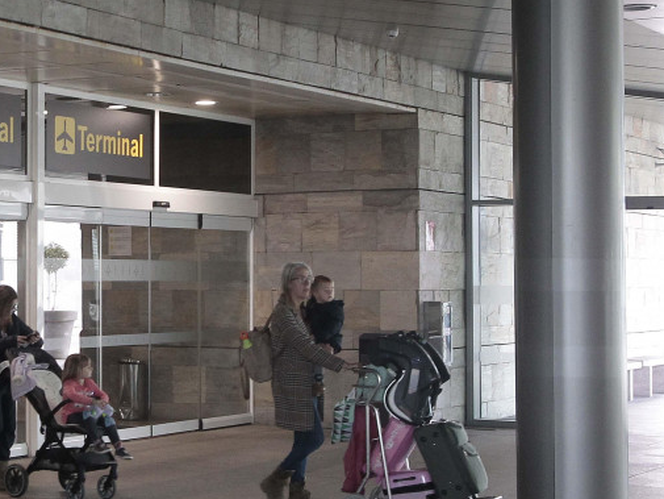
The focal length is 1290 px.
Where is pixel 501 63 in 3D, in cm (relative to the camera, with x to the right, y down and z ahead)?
(176, -192, 1334)

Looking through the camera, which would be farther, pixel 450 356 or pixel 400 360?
pixel 450 356

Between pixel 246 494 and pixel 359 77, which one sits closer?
pixel 246 494

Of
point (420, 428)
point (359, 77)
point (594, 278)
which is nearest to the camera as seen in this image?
point (594, 278)

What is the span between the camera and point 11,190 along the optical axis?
11.2m

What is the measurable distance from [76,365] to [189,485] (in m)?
1.32

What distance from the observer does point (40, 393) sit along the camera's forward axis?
9.36 metres

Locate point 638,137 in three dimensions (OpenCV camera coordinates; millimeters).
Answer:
(3153, -1150, 13173)

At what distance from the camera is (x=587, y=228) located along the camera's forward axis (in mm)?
5694

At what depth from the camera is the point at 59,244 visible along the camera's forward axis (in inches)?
464

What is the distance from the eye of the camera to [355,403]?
27.3ft

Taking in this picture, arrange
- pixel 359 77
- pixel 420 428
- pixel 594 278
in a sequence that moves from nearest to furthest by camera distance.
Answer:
pixel 594 278 → pixel 420 428 → pixel 359 77

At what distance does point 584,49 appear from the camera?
5728 millimetres

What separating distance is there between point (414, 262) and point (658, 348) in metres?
3.44

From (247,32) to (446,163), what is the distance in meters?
3.62

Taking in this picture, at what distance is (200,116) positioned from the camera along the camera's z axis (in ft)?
43.7

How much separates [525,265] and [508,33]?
581 cm

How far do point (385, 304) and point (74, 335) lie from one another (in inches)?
131

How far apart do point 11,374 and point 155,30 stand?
2829mm

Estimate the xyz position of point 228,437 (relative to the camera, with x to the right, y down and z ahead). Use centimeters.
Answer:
(-104, 188, 1285)

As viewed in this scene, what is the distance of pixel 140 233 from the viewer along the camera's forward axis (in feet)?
41.7

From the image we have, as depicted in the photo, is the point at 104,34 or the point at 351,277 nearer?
the point at 104,34

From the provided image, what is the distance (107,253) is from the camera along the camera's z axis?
40.5 ft
